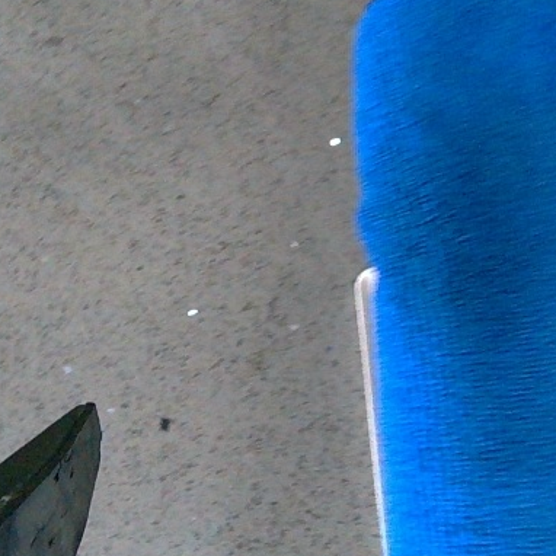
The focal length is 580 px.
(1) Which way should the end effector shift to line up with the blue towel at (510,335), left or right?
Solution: right
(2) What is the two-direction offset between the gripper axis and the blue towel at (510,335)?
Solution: right by 62 mm and down by 25 mm
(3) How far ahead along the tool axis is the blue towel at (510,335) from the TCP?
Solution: 69 mm
